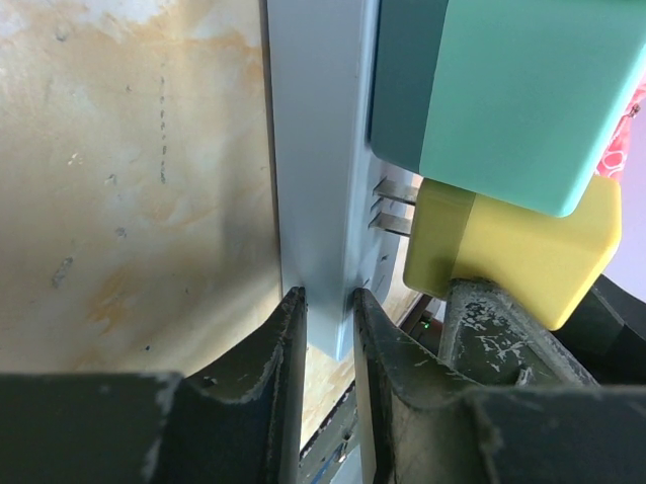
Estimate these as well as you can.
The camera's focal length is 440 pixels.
Prompt: Suppose the yellow plug and the power strip swapped positions. From the camera's view, which side of the power strip would the yellow plug sit on, left or right?
Response: left

Prompt: Suppose a robot drags the yellow plug a little to the right. Relative to the image, is that away from the centre or toward the centre?
Response: away from the centre

